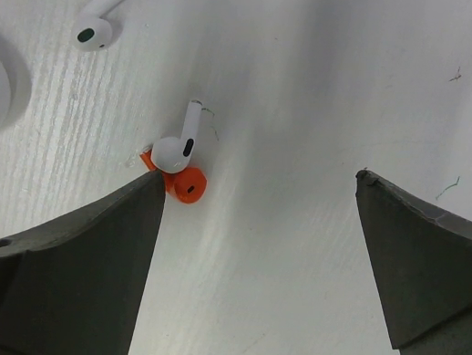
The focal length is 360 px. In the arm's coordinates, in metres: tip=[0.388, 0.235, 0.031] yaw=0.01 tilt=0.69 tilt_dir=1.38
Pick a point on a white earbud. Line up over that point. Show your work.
White earbud: pixel (91, 31)
Where the gripper would land: (253, 164)
Offset right in the picture ≈ -0.061 m
Offset up in the picture ≈ 0.058 m
Picture right, in the arm's axes = (cos(yaw), sin(yaw)) = (cos(0.01), sin(0.01)) = (1.000, 0.010)
Picture up, in the arm's axes = (-sin(yaw), cos(yaw)) = (-0.010, 1.000)
Move = offset right * picture right + offset up * picture up = -0.061 * (1.000, 0.010) + 0.058 * (-0.010, 1.000) = (-0.062, 0.057) m
Target = tip + move = (0.388, 0.235) + (-0.062, 0.057) = (0.326, 0.292) m
Distance to move = sqrt((-0.062)^2 + 0.057^2) = 0.084 m
Lined up before the move (within 0.02 m)? 0.084 >= 0.02, so no
